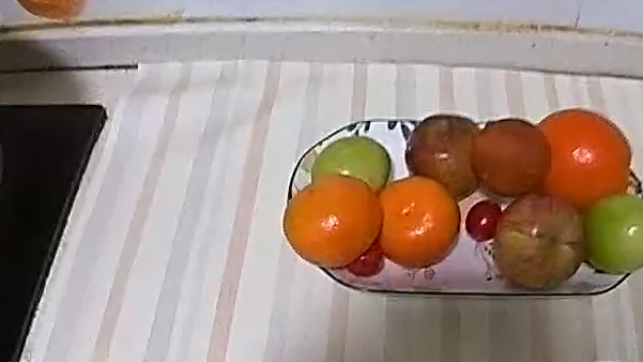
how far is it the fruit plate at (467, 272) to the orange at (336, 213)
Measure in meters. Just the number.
0.112
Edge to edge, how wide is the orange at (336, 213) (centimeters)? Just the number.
6.5
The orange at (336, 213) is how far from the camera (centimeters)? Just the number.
42.0
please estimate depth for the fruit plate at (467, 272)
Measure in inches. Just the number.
18.0
